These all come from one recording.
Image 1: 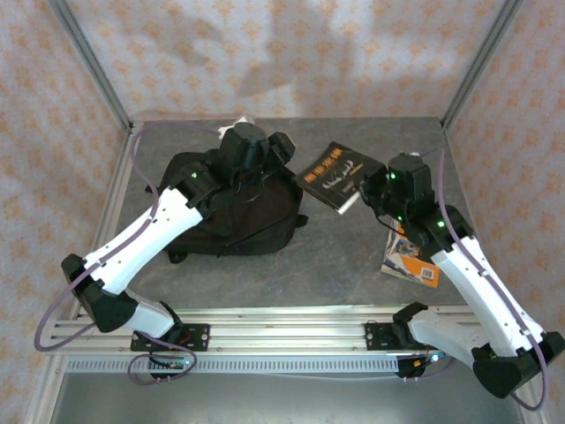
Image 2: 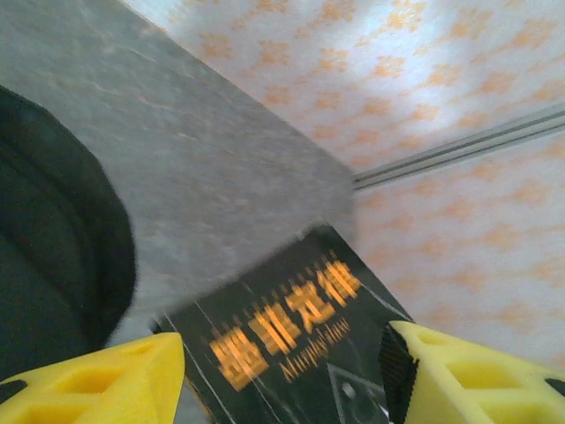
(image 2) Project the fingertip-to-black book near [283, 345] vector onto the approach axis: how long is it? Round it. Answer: Approximately 0.09 m.
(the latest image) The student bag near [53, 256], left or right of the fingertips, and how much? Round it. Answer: 0.19 m to the left.
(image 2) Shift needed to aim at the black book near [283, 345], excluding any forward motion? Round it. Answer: 0.00 m to the right, 0.10 m down.
